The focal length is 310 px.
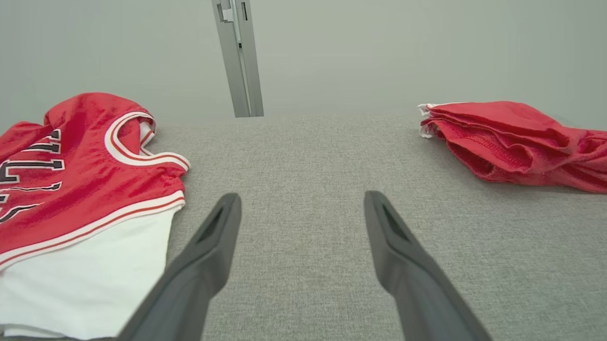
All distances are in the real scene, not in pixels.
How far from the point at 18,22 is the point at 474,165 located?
0.981m

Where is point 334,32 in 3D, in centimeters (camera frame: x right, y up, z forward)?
(6.7, 30.5, 69.0)

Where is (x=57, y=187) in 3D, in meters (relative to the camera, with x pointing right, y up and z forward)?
(-0.255, -0.017, 0.302)

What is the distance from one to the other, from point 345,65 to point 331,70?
35 mm

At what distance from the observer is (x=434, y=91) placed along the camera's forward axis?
29.84 inches

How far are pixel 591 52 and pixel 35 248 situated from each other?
40.92 inches

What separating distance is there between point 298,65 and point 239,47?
0.142m

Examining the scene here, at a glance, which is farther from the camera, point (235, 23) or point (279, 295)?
point (235, 23)

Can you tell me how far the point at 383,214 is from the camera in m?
0.094

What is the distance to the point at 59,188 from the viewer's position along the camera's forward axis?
0.299 meters

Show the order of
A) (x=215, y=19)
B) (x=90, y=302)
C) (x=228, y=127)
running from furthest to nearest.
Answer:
(x=215, y=19) → (x=228, y=127) → (x=90, y=302)

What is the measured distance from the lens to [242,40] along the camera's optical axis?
70.1 cm

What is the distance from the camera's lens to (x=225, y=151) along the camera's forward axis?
0.367 metres

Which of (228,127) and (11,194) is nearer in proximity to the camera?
(11,194)

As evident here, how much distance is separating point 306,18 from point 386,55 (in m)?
0.200

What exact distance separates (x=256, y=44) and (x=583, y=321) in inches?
27.68

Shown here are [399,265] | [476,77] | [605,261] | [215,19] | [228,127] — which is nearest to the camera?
[399,265]

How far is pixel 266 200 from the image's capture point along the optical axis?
0.927 ft

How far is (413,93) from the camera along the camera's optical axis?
762mm

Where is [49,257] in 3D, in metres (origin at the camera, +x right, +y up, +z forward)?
(-0.199, -0.068, 0.227)

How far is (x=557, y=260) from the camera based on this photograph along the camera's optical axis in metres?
0.222

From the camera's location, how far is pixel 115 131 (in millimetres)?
351

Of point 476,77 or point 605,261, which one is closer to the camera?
point 605,261
